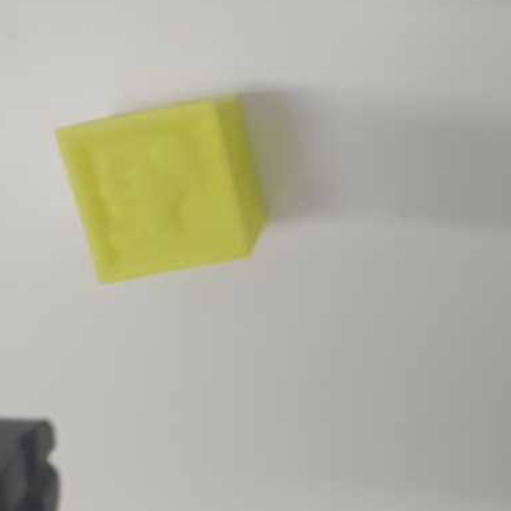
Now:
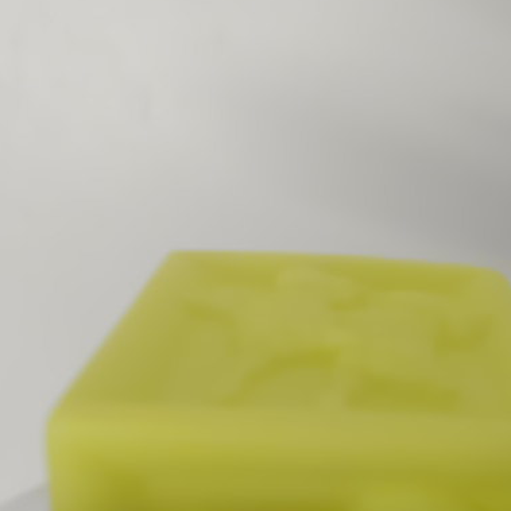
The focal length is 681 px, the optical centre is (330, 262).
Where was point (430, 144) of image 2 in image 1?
[280, 91]
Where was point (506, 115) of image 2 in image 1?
[355, 35]
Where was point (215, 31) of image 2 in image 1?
[3, 22]
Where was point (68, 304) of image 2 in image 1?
out of view
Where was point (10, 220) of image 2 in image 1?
out of view
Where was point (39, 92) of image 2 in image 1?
out of view
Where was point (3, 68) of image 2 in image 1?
out of view
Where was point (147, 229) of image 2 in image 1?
out of view
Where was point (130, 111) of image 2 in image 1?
out of view
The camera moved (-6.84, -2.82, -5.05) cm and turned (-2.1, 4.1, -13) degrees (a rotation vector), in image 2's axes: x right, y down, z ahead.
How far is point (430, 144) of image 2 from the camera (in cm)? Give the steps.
Match in image 1: (280, 91)
Lens distortion: small
Without the rotation = (280, 91) rotated by (2.1, -4.1, 13) degrees = (274, 51)
Disparity in x = 274 − 430 = -156 px
Pixels from centre = 274 − 330 = -56 px
Depth = (focal length × move right − pixels from centre × move ahead) ÷ disparity = (681 × (-6.84) − (-56) × (-5.05)) ÷ (-156) = (-4658.04 − 282.8) ÷ (-156) = -4940.84 ÷ (-156) = 31.7 cm
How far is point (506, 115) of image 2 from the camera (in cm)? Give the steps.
Match in image 1: (355, 35)
Lens distortion: small
Without the rotation = (355, 35) rotated by (2.1, -4.1, 13) degrees = (360, 14)
Disparity in x = 360 − 506 = -146 px
Pixels from centre = 360 − 330 = 30 px
Depth = (focal length × move right − pixels from centre × move ahead) ÷ disparity = (681 × (-6.84) − 30 × (-5.05)) ÷ (-146) = (-4658.04 − (-151.5)) ÷ (-146) = -4506.54 ÷ (-146) = 30.9 cm
